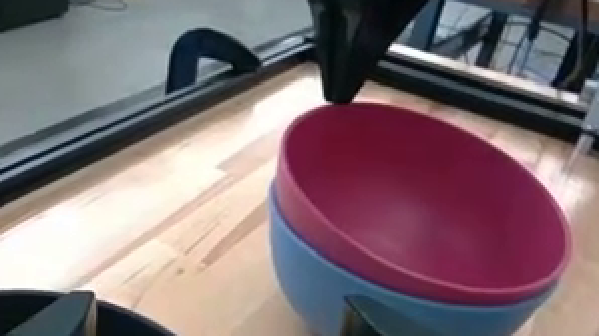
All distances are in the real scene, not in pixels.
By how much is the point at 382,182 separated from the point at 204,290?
123 millimetres

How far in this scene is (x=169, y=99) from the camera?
0.602 m

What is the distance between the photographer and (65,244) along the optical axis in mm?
388

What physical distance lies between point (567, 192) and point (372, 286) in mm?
386

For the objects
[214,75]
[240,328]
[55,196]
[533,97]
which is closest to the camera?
[240,328]

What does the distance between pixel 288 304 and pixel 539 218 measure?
140 millimetres

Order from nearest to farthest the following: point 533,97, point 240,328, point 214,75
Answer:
point 240,328 < point 214,75 < point 533,97

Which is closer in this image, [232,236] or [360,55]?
[360,55]

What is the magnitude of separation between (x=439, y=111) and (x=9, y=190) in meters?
0.486

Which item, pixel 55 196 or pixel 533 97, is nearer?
pixel 55 196

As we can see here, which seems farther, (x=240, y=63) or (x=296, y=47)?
(x=296, y=47)

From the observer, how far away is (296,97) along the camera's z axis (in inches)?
27.75

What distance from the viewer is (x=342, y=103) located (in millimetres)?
385

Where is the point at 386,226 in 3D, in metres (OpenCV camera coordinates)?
(0.049, 0.034, 0.396)

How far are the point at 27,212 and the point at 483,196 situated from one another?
0.282 metres

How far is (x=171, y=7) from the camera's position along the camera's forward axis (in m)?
4.518

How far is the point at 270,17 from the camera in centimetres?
466.6

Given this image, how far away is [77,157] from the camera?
47.6 cm

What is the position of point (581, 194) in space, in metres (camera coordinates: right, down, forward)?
(0.239, 0.024, 0.622)

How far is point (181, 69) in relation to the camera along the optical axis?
70.8 cm

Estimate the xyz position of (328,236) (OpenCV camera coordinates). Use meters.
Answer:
(0.012, 0.031, 0.296)

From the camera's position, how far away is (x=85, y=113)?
2.719 meters

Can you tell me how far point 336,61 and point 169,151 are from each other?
0.210m
